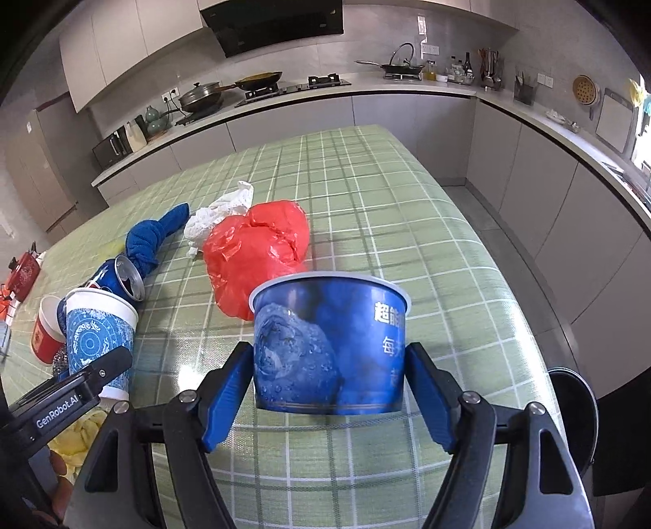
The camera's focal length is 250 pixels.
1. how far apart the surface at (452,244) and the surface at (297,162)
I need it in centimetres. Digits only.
25.3
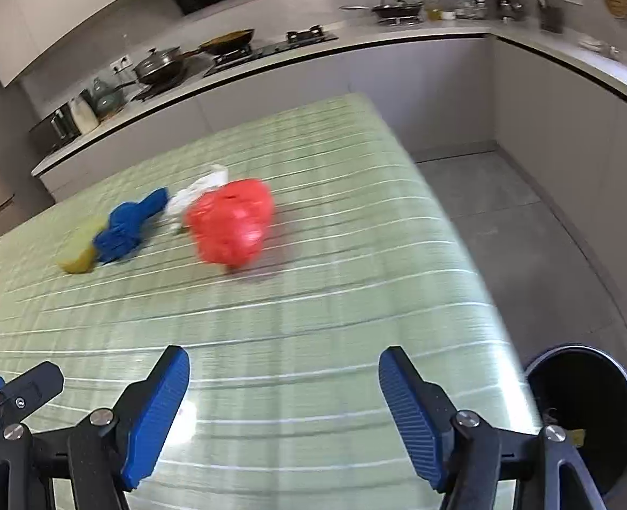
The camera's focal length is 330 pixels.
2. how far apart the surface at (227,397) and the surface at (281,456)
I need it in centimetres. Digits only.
5.9
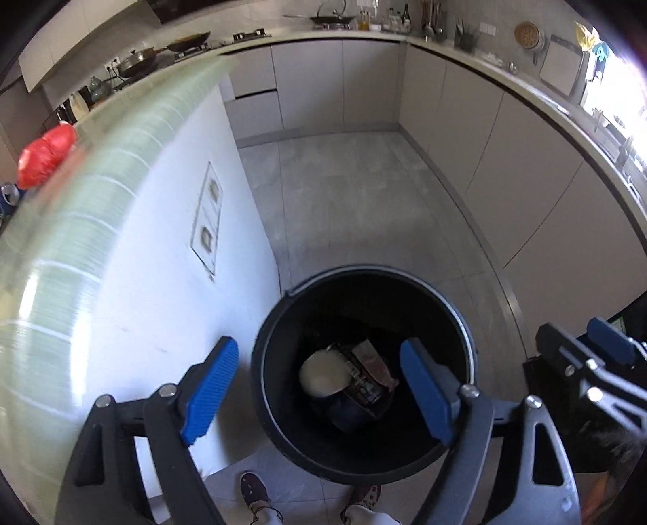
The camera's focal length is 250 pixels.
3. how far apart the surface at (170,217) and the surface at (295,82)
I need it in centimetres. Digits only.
150.9
